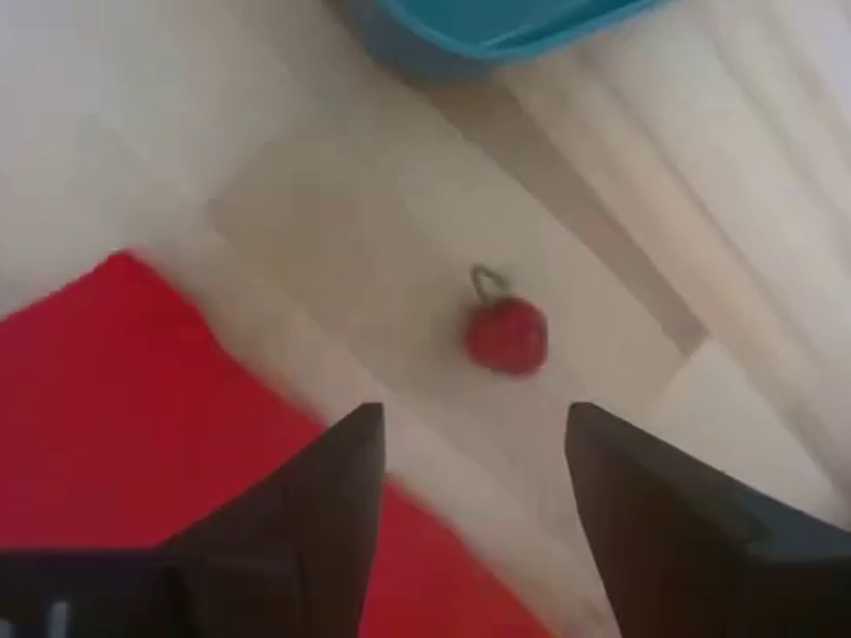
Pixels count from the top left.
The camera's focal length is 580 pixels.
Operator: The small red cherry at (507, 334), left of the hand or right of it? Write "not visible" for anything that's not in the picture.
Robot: Right
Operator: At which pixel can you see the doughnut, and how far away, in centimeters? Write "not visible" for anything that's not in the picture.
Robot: not visible
